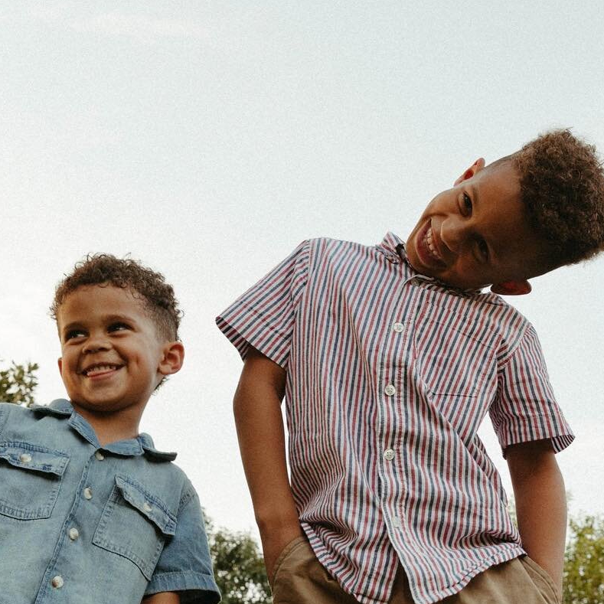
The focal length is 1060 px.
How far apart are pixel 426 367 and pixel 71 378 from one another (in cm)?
87

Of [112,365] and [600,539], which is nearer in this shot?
[112,365]

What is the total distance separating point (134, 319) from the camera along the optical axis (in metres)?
2.66

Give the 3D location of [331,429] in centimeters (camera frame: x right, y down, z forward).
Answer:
(6, 27, 232)

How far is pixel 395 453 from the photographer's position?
7.49 feet

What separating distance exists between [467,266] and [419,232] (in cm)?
16

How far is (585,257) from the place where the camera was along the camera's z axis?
2.54 metres

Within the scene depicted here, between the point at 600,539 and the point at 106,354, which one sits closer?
the point at 106,354

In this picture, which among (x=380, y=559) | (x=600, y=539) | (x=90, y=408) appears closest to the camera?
(x=380, y=559)

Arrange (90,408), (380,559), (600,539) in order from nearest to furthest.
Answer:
(380,559) → (90,408) → (600,539)

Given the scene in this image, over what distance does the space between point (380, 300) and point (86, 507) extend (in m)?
0.82

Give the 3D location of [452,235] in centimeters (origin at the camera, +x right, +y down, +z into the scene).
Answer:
(35, -16, 249)

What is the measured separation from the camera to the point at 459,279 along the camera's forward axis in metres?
2.54

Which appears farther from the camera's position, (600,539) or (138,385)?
(600,539)

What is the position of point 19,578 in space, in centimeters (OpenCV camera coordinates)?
(-58, 56, 218)

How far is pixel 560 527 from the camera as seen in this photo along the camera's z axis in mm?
2468

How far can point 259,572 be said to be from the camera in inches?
830

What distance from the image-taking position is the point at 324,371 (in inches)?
94.4

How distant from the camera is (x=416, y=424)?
2330 mm

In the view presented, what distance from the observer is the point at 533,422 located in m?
2.54

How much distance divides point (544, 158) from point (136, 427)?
1175mm

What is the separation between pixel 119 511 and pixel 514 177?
1.18 m

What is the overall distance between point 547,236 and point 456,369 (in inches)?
14.7
